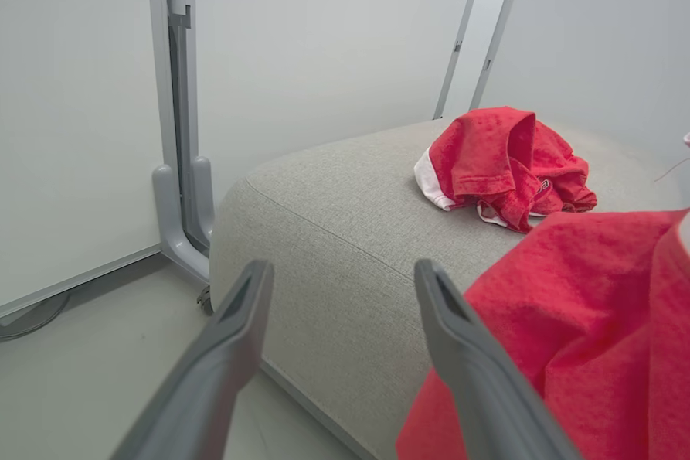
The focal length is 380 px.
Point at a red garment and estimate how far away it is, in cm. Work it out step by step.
Position in the image: (498, 163)
Edges: (494, 222), (526, 112)
Size in the image = √((526 − 494)² + (222 − 112)²) = 115 px
Physical size ≈ 11.7 cm
Distance = focal length × physical size / size in the image = 380 × 11.7 / 115 = 38.7 cm
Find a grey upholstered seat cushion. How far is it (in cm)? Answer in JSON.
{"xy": [330, 213], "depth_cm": 42.1}
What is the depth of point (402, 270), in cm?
36.4
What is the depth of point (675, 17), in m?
0.996
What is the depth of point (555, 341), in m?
0.165
